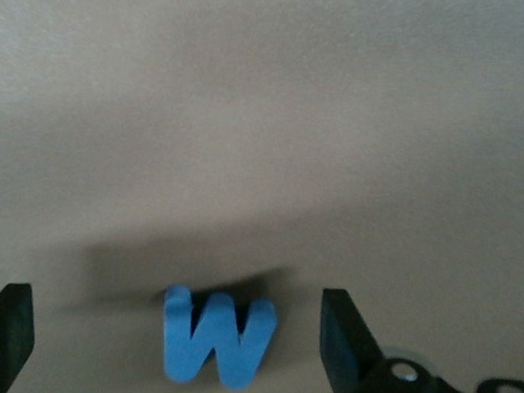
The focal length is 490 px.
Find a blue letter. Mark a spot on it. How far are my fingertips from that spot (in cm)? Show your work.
Where the fingertips would meet: at (177, 311), depth ≈ 16.4 cm
Blue letter: at (239, 351), depth ≈ 16.5 cm
Forward = object depth − fingertip depth = 16.5 − 16.4 = 0.1 cm
Right of the fingertips ≈ 2.1 cm
Down from the fingertips ≈ 1.4 cm
Total distance = √(forward² + right² + down²) = √(0.1² + 2.1² + 1.4²) = 2.5 cm
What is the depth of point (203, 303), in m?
0.171
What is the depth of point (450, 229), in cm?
16.8
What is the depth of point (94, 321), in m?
0.171
